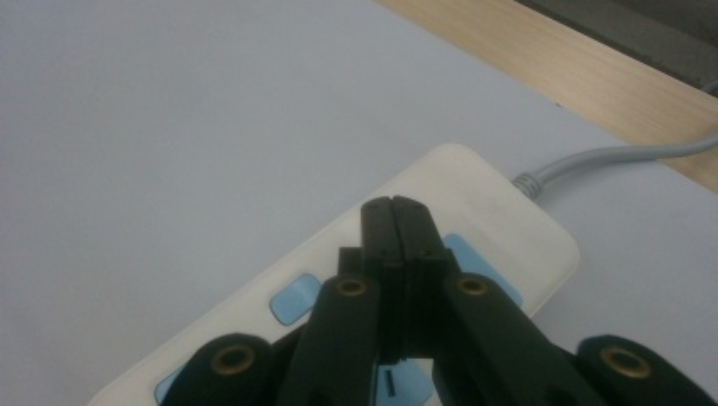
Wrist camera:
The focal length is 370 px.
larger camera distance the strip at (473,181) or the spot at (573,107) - the spot at (573,107)
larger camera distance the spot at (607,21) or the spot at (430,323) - the spot at (607,21)
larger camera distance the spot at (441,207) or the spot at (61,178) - the spot at (61,178)
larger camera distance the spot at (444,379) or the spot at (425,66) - the spot at (425,66)
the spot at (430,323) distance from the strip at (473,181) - 8.3 cm
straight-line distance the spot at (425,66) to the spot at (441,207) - 11.8 cm
